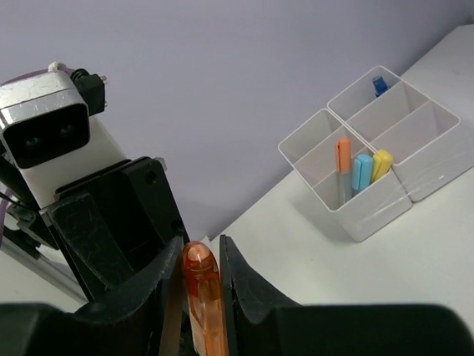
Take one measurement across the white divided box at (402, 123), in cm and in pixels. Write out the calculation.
Real size ~ 19.0 cm
Edges: (361, 78), (452, 178)
Size in pixels = sqrt((452 - 361)**2 + (178 - 78)**2) = 135 px
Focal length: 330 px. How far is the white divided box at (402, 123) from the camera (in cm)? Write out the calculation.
Distance = focal length * real size / size in pixels = 330 * 19.0 / 135 = 46.4 cm
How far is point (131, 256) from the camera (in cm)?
18.6
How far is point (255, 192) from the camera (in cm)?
76.3
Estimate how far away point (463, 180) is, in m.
0.414
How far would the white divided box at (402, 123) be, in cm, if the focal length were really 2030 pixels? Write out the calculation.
Distance = focal length * real size / size in pixels = 2030 * 19.0 / 135 = 285.7 cm
